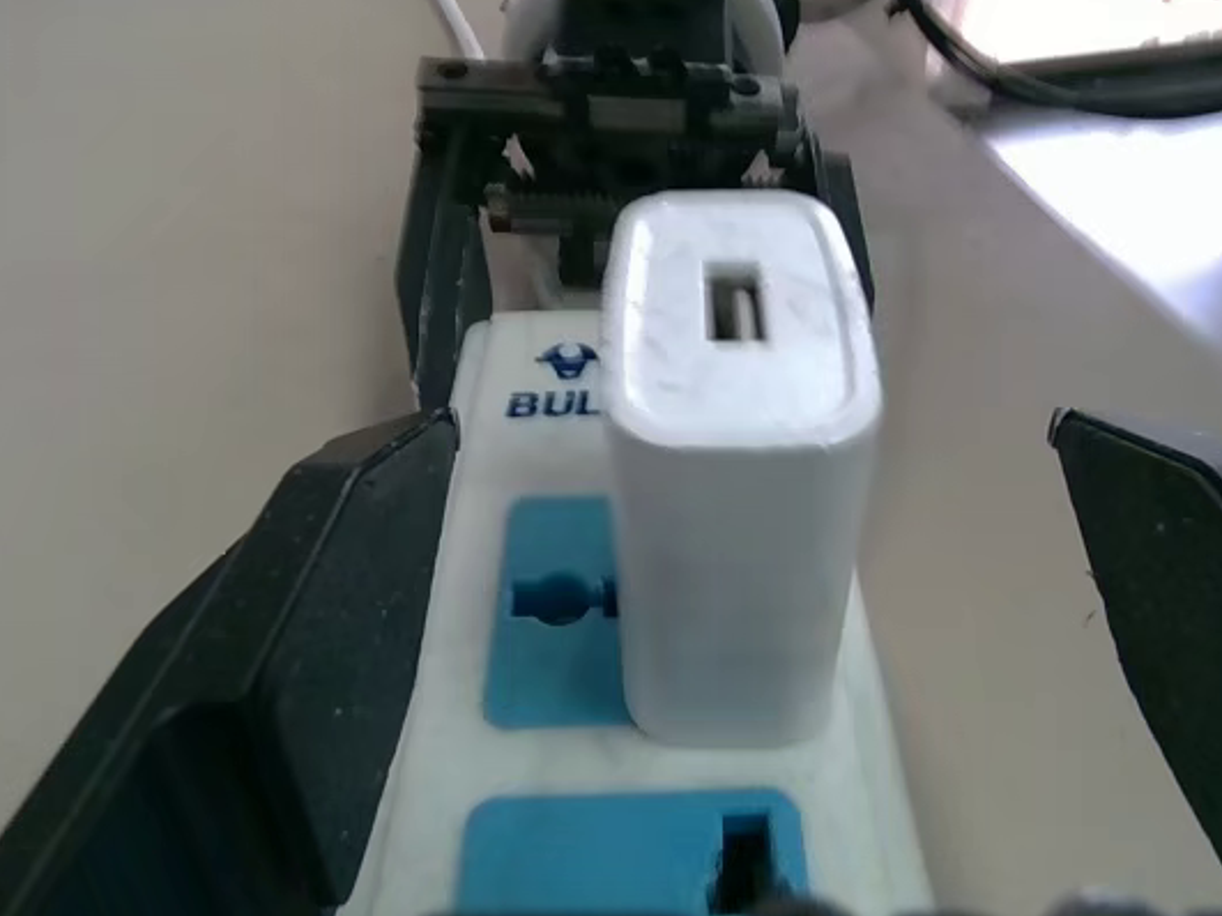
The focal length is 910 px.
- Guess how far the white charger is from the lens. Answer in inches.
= 3
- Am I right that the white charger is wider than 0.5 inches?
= Yes.
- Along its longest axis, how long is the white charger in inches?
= 3
